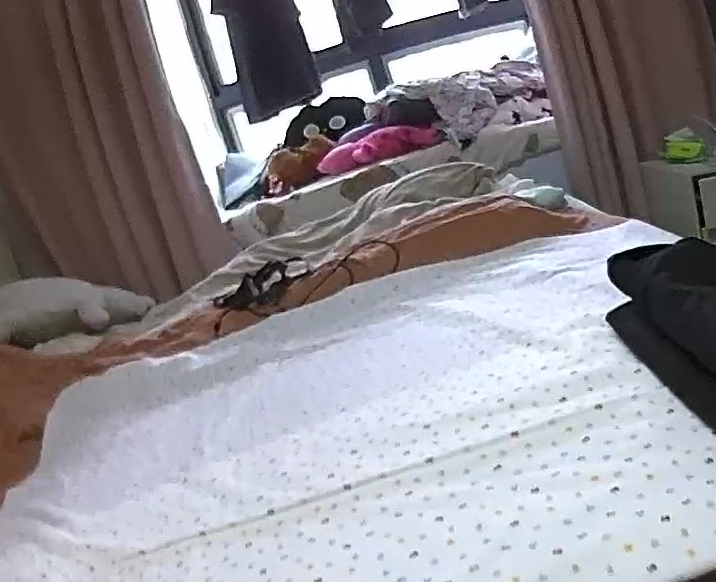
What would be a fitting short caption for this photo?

A bedroom with a spotted white sheet spread over the bed beneath a cluttered window ledge.

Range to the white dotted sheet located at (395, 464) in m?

The camera is 0.60 m from the white dotted sheet located at (395, 464).

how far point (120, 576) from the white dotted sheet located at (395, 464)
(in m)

I'd say 0.33 m.

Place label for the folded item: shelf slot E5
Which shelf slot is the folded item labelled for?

The folded item is labelled for shelf slot E5.

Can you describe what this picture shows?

A tilted view across a bed with a white speckled sheet over orange bedding, a tangle of dark cords, and a window ledge piled with soft items between pinkish-brown curtains.

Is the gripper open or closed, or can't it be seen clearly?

Can't be seen clearly

